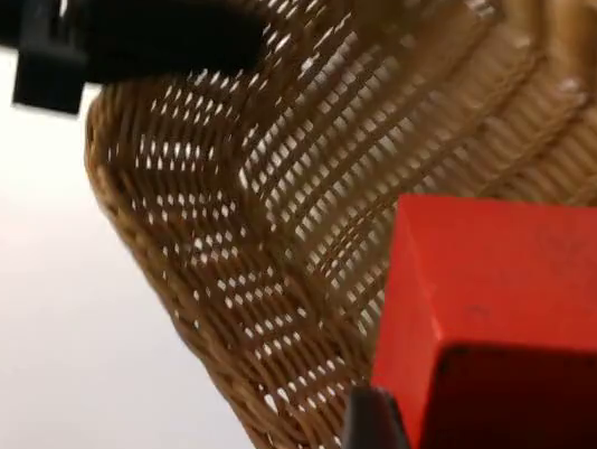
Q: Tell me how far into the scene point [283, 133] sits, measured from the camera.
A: ~31.7cm
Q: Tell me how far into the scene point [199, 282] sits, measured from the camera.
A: ~27.5cm
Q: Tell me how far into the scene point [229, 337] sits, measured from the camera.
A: ~26.1cm
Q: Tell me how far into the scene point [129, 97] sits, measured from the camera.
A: ~28.2cm
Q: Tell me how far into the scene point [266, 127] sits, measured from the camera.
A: ~31.8cm
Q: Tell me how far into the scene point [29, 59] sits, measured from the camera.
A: ~20.0cm
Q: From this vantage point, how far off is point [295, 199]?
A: ~31.3cm
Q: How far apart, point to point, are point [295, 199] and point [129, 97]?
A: ~8.5cm
